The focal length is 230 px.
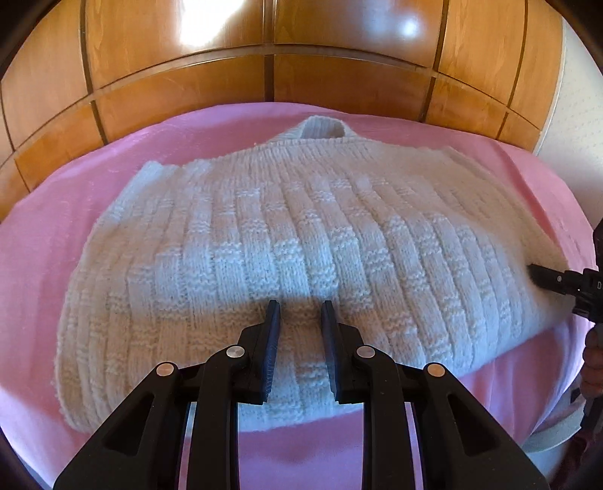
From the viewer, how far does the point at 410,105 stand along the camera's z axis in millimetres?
450

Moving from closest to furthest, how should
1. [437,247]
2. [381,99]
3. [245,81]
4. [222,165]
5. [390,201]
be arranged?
[437,247]
[390,201]
[222,165]
[245,81]
[381,99]

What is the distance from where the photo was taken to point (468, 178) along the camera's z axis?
0.678 ft

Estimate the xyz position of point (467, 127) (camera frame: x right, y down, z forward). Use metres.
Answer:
(0.502, -0.374, 0.503)

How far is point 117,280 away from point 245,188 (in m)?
0.117

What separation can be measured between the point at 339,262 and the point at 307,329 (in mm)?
40

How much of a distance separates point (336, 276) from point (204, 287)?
0.242ft

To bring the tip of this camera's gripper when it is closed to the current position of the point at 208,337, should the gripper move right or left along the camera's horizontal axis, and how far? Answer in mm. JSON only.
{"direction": "left", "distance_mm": 50}

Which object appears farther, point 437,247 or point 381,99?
point 381,99

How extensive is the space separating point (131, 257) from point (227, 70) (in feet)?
1.345

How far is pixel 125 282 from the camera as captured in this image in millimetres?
118

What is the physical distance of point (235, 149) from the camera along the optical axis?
281mm

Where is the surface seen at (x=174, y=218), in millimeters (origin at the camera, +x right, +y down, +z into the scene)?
(-95, -25, 155)

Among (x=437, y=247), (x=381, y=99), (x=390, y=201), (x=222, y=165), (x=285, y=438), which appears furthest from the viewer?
(x=381, y=99)

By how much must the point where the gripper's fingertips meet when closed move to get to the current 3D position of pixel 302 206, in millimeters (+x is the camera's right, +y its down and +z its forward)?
(0, -64, 23)

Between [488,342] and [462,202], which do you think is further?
[462,202]

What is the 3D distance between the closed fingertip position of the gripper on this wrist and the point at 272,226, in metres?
0.054

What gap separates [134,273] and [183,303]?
1.68 inches

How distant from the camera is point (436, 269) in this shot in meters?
0.126

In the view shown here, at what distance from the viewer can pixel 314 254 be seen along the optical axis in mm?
130

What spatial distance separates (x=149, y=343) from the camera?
10.8 centimetres

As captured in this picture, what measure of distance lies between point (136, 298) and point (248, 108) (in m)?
0.389

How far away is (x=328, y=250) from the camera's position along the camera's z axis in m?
0.131

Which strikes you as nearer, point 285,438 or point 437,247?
point 285,438

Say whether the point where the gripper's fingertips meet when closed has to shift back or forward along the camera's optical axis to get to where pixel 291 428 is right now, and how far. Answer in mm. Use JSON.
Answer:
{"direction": "back", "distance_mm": 31}

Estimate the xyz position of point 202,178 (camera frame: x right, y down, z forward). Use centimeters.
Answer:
(-9.0, -6.6, 19.2)

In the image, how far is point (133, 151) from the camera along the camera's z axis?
11.61 inches
